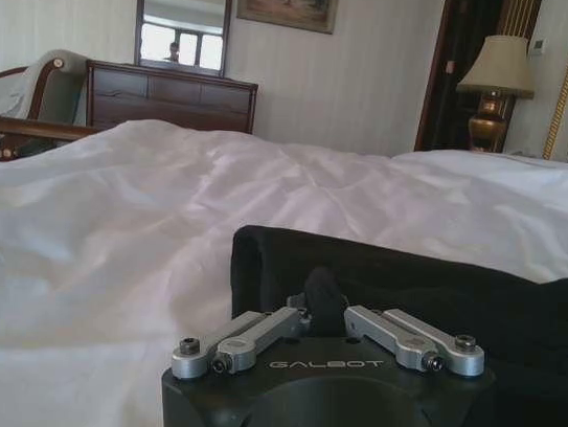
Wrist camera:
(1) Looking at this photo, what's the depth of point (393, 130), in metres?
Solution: 3.7 m or so.
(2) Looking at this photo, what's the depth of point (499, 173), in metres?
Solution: 1.2 m or so.
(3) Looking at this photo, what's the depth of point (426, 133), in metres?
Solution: 3.6 m or so.
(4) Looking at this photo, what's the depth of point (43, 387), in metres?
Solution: 0.2 m or so.
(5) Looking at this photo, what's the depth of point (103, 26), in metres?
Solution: 3.1 m or so.
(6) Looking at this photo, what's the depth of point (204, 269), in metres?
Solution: 0.3 m or so.
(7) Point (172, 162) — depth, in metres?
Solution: About 0.8 m from the camera.
